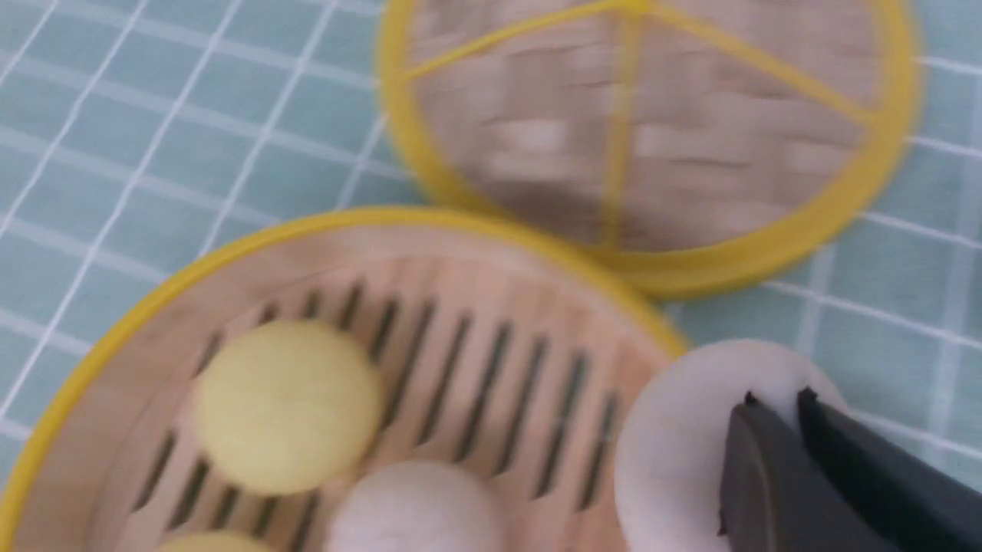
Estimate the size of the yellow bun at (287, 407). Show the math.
True span ≈ 5.2 cm
Edges: (248, 333), (326, 479)
Apparent span = √((326 - 248)² + (479 - 333)²) = 166 px
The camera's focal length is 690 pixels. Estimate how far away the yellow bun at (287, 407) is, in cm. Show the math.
Depth = focal length · true span / apparent span = 690 · 5.2 / 166 = 21.6 cm
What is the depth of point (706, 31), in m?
0.28
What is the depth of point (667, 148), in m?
0.27
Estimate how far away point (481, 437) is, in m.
0.24
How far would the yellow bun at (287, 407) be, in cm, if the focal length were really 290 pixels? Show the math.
Depth = focal length · true span / apparent span = 290 · 5.2 / 166 = 9.1 cm
